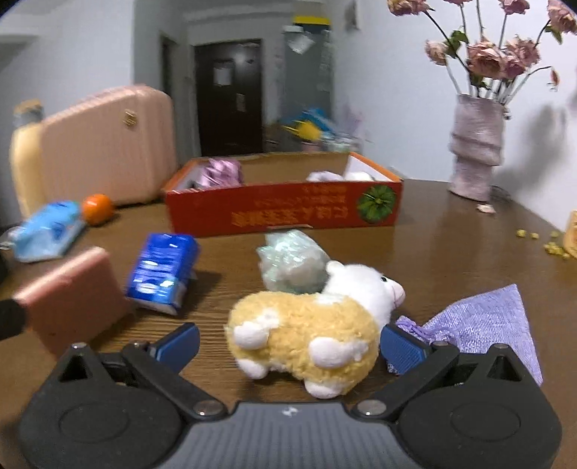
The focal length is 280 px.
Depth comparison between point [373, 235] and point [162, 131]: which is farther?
point [162, 131]
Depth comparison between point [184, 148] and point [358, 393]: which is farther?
point [184, 148]
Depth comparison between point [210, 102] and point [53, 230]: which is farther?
point [210, 102]
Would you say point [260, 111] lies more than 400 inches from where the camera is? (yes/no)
no
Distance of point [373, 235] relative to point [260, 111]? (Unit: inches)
181.0
